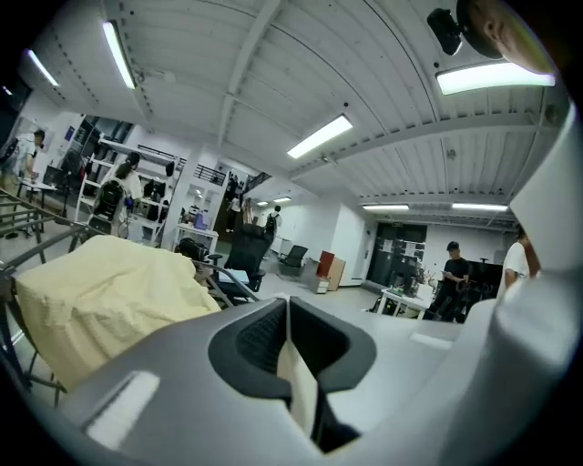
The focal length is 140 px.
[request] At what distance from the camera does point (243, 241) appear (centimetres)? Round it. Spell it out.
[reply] one hundred seventy-nine centimetres
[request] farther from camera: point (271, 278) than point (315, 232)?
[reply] no
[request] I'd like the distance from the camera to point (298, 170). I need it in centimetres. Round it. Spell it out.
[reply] three hundred forty-three centimetres
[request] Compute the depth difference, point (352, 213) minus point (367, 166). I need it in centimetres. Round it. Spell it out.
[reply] one hundred fifty-three centimetres
